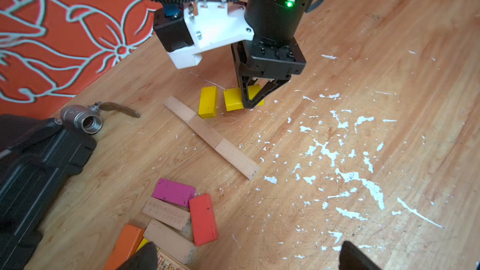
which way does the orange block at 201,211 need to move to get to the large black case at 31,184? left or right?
Left

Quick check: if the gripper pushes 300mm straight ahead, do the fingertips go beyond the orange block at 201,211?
Yep

